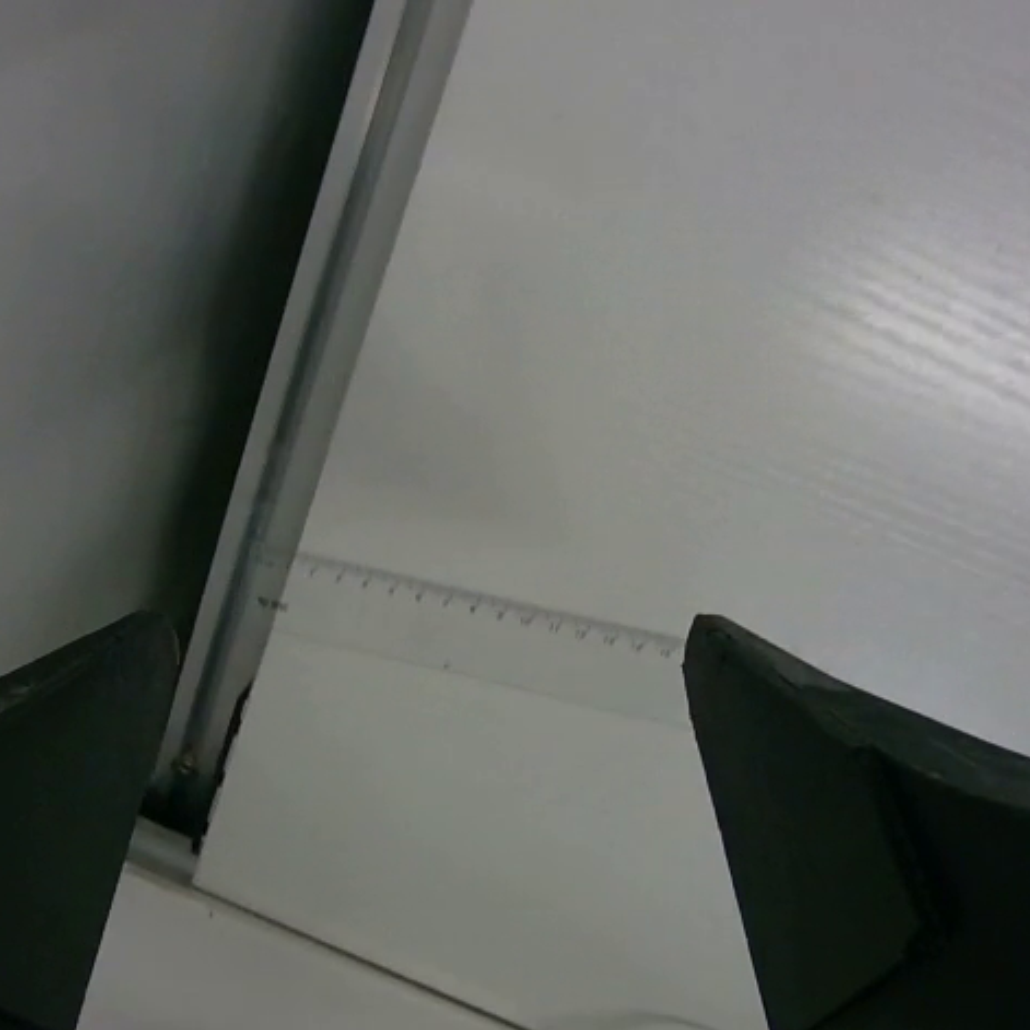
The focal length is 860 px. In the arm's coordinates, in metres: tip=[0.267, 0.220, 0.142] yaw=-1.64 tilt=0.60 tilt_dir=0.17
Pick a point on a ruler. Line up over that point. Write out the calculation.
Ruler: pixel (595, 665)
Spot straight below the gripper: (514, 455)
Offset right in the picture ≈ 0.029 m
Offset up in the picture ≈ -0.076 m
Picture right, in the arm's axes = (cos(yaw), sin(yaw)) = (cos(-1.64), sin(-1.64)) = (-0.069, -0.998)
Picture up, in the arm's axes = (-sin(yaw), cos(yaw)) = (0.998, -0.069)
Move = offset right × picture right + offset up × picture up = 0.029 × (-0.069, -0.998) + (-0.076) × (0.998, -0.069) = (-0.078, -0.024) m
Goal = tip + move = (0.267, 0.220) + (-0.078, -0.024) = (0.189, 0.196) m
Length of the move = √((-0.078)² + (-0.024)²) = 0.082 m
Lined up already (within 0.02 m)? 0.082 ≥ 0.02, so no
